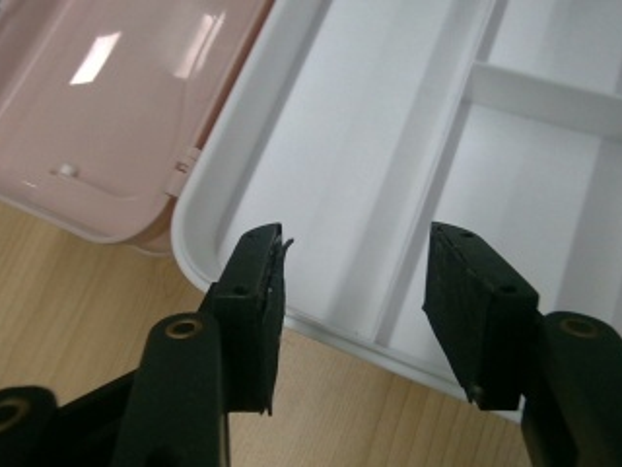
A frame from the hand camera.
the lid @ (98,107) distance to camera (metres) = 0.218
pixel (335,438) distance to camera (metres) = 0.239
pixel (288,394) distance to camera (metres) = 0.249
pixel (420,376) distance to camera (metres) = 0.112
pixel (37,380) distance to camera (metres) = 0.273
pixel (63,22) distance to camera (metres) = 0.237
